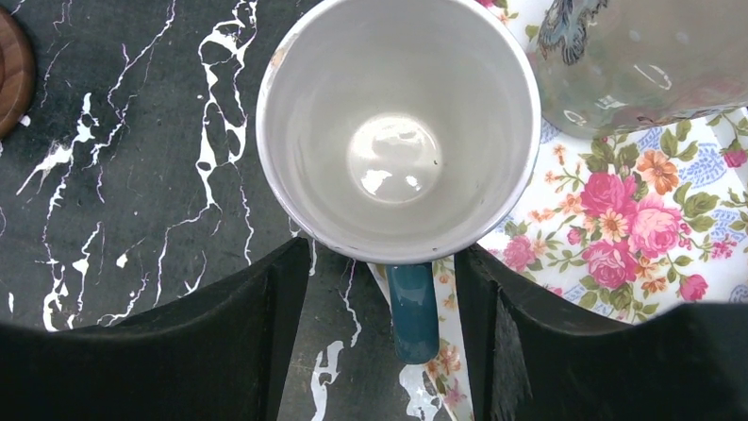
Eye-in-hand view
Shifting the gripper to the camera's right: is that moving closer to the beige mug @ x=665, y=47?
yes

Which image direction, right or left, takes a centred tool toward the dark coaster @ x=12, y=109?
left

Does the left side of the frame lie nearer to the floral tray @ x=651, y=225 than the right side does?
no

Swiping the beige mug @ x=665, y=47 away from the gripper: left or right, from the camera's view?
right

Would rotating the camera to the right push the dark coaster @ x=12, y=109 further from the centre of view?
yes

Swinging the camera right or left would put the floral tray @ x=651, y=225 closer to the centre of view. Which is it?
right

